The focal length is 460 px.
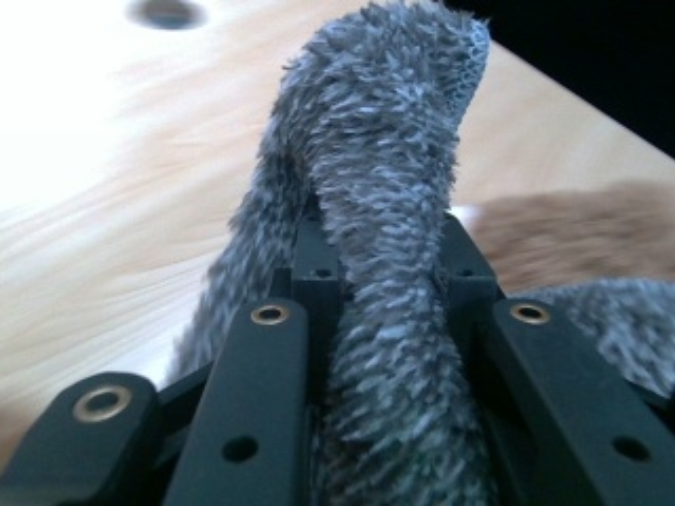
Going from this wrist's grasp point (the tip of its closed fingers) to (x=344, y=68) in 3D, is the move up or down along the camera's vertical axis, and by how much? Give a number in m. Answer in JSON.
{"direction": "up", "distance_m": 0.037}

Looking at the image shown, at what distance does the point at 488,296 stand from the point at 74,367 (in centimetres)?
18.8

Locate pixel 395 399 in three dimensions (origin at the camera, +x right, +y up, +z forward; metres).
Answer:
(0.009, -0.023, 0.073)

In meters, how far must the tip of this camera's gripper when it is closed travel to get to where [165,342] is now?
0.146

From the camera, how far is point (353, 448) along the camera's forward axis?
0.239ft

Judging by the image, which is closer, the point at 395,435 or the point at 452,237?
the point at 395,435

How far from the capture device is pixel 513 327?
72mm

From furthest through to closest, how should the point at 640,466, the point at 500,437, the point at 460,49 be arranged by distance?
the point at 460,49, the point at 500,437, the point at 640,466

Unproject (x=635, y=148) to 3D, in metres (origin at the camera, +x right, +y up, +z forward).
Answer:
(0.266, 0.093, 0.400)

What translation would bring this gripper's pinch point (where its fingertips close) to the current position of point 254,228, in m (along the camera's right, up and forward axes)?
(-0.028, 0.001, 0.007)

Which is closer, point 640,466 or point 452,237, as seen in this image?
point 640,466

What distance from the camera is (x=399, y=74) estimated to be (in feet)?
0.338

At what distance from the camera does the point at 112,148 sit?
274 millimetres

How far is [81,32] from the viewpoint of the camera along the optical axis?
0.327m

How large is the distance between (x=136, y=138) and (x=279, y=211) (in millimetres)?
209

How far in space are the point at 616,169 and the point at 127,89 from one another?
0.381 meters

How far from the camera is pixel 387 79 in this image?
0.333 ft

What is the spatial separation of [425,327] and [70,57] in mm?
335

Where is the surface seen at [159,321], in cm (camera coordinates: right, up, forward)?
(-8.5, -3.3, 22.0)

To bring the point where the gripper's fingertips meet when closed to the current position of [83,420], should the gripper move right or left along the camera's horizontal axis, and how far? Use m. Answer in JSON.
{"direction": "left", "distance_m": 0.038}

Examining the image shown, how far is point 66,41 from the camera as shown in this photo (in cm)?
31.9

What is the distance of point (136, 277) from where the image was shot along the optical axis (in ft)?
0.757

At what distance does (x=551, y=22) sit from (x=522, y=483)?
575 millimetres

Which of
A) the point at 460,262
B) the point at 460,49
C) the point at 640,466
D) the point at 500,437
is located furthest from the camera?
the point at 460,49

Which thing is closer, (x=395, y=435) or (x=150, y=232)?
(x=395, y=435)

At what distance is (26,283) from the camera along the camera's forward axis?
0.713 feet

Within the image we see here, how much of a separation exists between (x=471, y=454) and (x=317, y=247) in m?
0.046
